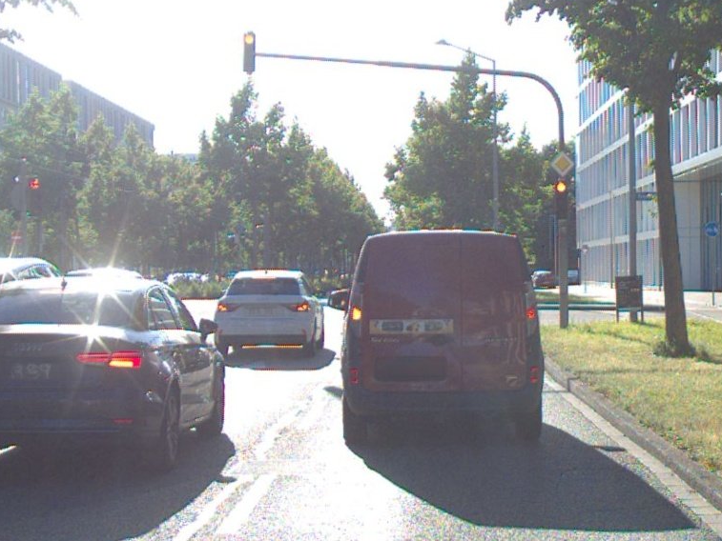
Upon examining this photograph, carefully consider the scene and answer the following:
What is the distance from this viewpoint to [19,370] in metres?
10.7

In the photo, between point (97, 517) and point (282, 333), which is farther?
point (282, 333)

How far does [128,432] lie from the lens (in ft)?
35.2

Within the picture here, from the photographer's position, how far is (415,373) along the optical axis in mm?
12930

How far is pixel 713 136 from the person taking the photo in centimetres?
7722

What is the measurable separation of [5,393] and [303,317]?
15.6m

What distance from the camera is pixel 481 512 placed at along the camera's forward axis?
9.52 metres

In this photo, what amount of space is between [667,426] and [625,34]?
37.7ft

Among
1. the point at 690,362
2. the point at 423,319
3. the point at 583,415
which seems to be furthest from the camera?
the point at 690,362

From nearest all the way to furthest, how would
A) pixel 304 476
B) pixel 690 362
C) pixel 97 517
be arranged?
pixel 97 517, pixel 304 476, pixel 690 362

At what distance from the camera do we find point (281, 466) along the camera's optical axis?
39.5ft

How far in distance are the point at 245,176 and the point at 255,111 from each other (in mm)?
3268

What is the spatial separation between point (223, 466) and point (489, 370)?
2.34 m

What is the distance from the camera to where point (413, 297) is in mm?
12866

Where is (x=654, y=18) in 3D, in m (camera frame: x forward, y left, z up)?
(23.93, -4.62, 3.77)

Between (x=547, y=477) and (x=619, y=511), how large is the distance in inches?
57.5

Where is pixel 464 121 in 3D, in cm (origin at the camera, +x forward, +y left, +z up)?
(7787, -522, 723)

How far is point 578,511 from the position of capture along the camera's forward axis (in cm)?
947

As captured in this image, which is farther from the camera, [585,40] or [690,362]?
[585,40]

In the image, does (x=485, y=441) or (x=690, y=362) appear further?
(x=690, y=362)

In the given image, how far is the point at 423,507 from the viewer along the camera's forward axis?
9.83m

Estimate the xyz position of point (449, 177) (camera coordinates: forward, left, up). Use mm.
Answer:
(76465, -4404, 4414)

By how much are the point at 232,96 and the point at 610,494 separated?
2797 inches
